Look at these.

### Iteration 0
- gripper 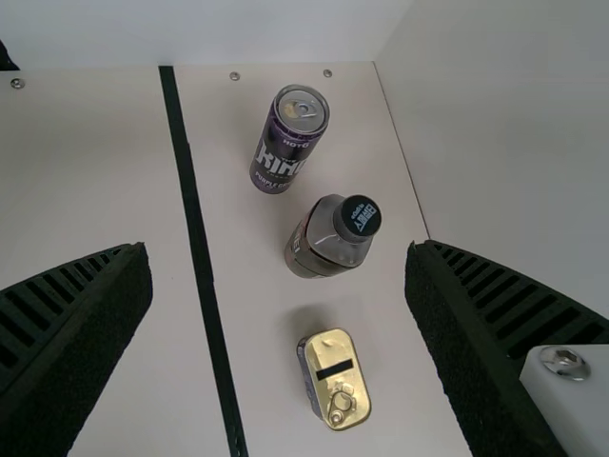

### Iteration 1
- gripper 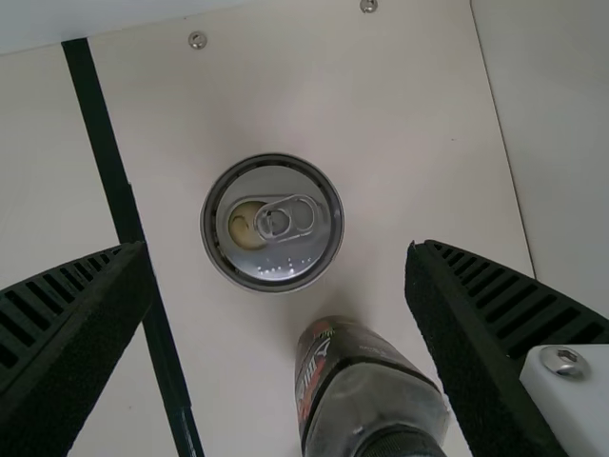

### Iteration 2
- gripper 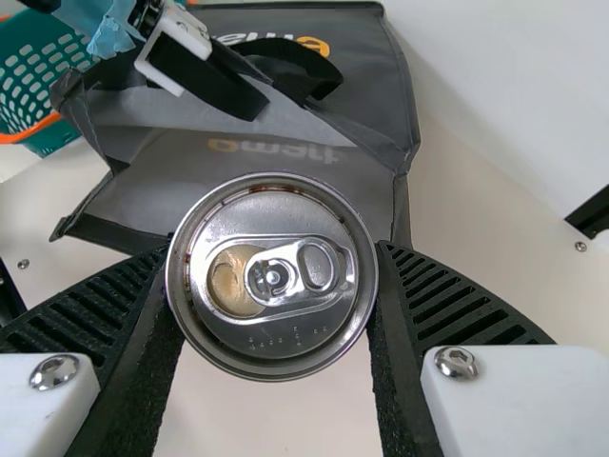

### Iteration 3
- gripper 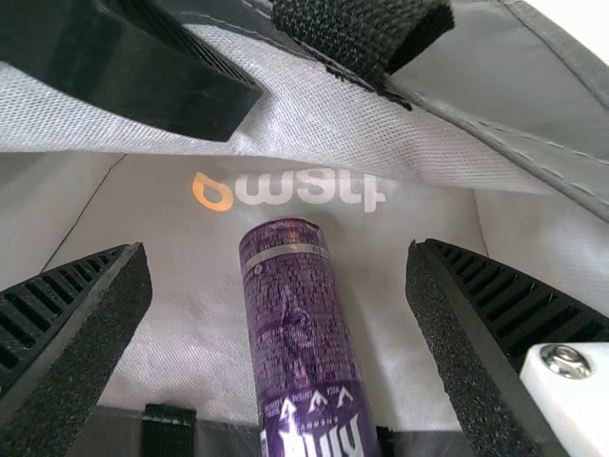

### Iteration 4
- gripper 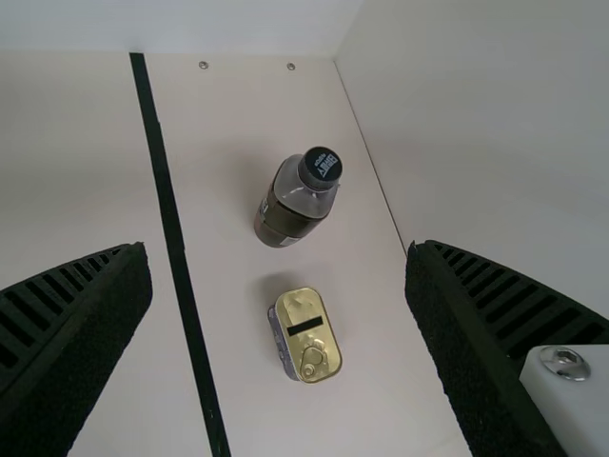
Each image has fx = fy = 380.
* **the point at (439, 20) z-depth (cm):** 44.1
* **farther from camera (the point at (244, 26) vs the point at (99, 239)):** point at (244, 26)
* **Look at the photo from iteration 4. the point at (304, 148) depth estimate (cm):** 55.8
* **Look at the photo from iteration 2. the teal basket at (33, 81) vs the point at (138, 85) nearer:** point at (138, 85)
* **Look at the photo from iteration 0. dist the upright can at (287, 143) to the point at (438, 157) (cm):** 23.9
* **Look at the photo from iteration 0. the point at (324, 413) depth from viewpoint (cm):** 38.6
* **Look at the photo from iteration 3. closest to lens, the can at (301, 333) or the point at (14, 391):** point at (14, 391)
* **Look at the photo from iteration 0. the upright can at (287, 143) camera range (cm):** 36.0
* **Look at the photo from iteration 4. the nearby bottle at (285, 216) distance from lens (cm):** 39.1
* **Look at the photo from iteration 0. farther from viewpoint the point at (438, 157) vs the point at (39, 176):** point at (438, 157)
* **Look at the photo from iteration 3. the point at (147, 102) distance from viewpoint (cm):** 9.8
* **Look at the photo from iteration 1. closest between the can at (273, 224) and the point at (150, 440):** can at (273, 224)
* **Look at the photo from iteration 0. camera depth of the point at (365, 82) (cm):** 58.0
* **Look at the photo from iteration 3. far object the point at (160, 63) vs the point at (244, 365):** point at (244, 365)
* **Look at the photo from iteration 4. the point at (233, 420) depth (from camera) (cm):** 39.7
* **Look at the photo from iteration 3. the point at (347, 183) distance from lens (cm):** 28.2
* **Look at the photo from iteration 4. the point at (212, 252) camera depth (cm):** 45.4
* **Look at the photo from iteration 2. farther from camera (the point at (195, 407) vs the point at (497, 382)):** point at (195, 407)
